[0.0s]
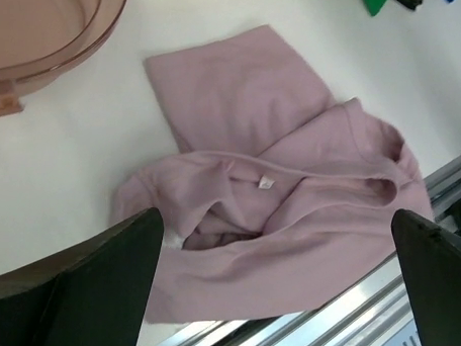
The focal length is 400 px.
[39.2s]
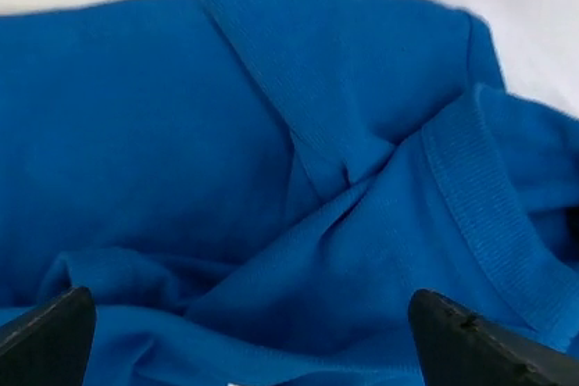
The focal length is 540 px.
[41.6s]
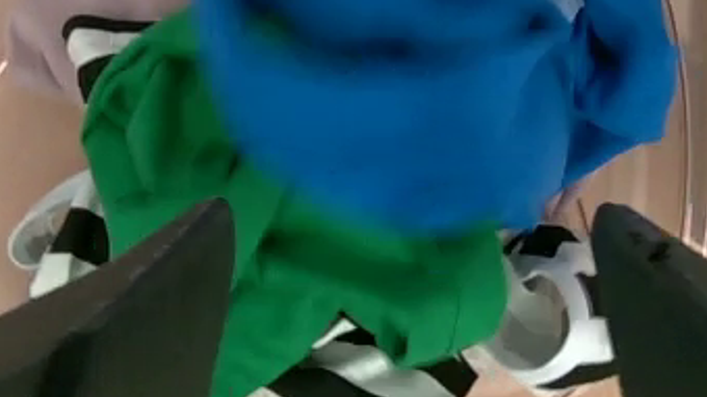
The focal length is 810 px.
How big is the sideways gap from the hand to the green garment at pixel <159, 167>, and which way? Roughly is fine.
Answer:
left by 0.10 meters
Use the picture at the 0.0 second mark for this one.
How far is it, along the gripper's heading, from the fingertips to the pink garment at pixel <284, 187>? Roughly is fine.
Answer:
about 0.15 meters
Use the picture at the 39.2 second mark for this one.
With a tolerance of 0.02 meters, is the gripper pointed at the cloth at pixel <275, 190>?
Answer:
nope
